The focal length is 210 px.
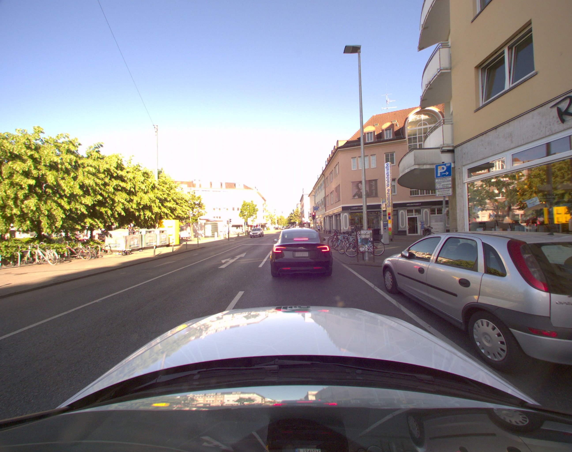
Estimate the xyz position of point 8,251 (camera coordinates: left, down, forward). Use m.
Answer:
(12.60, 1.17, 9.60)

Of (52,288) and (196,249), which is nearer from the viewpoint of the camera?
(52,288)

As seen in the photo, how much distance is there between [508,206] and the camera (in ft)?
26.8

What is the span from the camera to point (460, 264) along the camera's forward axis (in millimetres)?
3012

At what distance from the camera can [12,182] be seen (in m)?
9.49

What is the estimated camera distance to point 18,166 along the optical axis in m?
9.48

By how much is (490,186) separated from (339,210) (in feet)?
68.1

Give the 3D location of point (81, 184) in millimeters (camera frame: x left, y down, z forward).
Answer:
(11674, -2209, 11966)

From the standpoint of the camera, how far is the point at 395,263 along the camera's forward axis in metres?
4.42

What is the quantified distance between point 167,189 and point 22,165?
1116cm

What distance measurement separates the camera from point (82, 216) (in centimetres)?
1273

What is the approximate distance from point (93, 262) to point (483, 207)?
58.5 feet

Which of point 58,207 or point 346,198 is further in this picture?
point 346,198

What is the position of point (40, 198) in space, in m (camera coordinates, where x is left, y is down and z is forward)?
(12.31, -1.30, 10.55)

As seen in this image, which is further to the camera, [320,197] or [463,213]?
[320,197]

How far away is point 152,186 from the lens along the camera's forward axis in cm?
1834

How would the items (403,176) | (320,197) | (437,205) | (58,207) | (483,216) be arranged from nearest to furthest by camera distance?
(483,216) < (403,176) < (58,207) < (437,205) < (320,197)

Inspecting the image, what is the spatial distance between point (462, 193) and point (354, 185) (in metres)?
18.8

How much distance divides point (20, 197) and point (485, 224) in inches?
774

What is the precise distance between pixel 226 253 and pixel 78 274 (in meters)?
6.64

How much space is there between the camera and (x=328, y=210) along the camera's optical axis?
3713 centimetres

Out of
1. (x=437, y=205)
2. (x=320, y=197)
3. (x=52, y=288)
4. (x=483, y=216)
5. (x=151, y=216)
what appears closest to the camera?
(x=52, y=288)

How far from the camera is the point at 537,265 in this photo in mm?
2106
